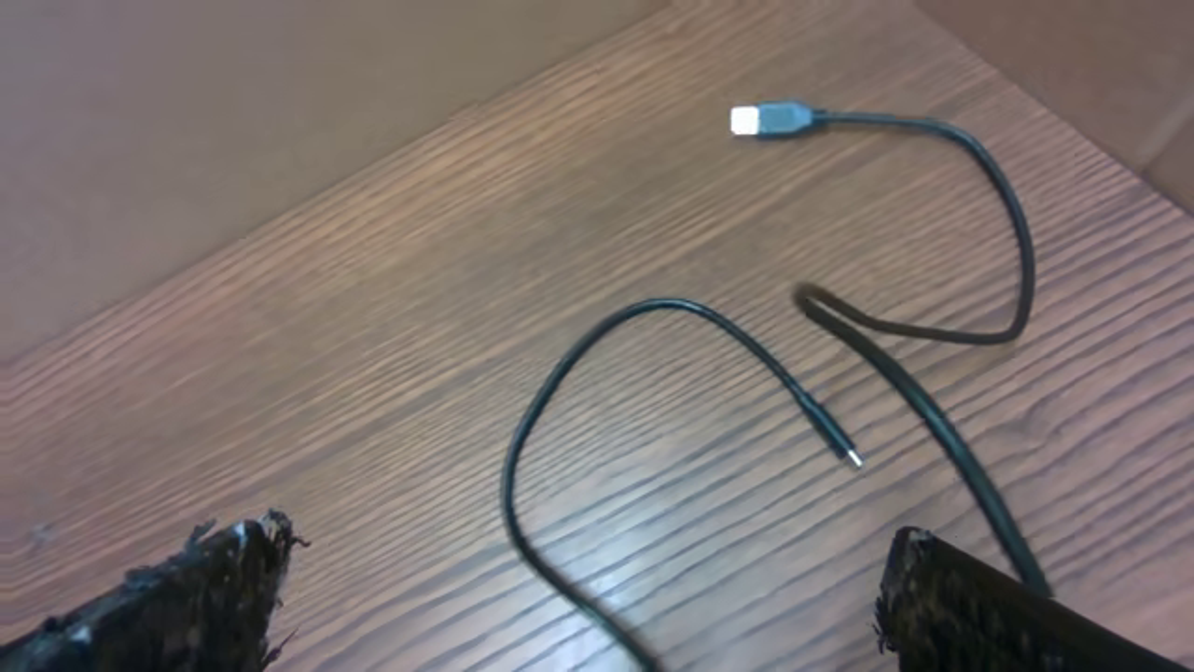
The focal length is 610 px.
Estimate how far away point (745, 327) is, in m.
0.284
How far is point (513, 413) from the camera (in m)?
0.292
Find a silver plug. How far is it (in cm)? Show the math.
Location: (771, 122)
Opposite edges: (729, 124), (816, 115)
Size in pixels = sqrt((816 - 729)^2 + (124 - 115)^2) = 87 px
Physical size ≈ 4.5 cm
Distance = focal length * physical size / size in pixels = 610 * 4.5 / 87 = 31.6 cm
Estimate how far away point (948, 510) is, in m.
0.234
